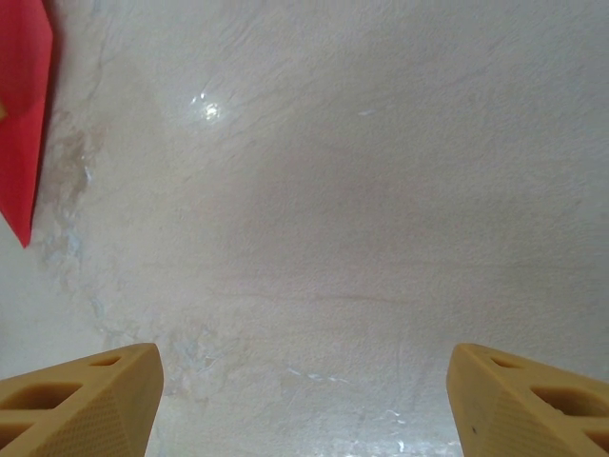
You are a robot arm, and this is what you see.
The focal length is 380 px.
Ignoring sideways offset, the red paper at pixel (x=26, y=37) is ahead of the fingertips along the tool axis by 20.1 centimetres.
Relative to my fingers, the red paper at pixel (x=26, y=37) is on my left.
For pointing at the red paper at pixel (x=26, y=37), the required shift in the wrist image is up.
